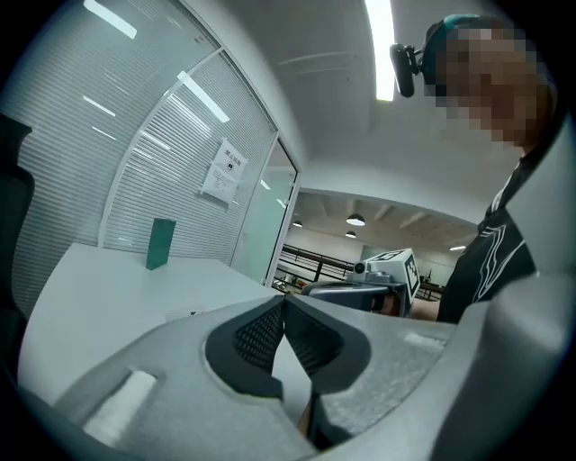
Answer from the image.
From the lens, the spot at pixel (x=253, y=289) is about 771 mm away.
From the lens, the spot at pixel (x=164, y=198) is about 682 mm away.
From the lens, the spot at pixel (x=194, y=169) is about 821 mm away.
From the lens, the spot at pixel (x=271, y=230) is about 2013 mm away.
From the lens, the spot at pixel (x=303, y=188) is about 2478 mm away.
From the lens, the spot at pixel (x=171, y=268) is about 607 mm away.
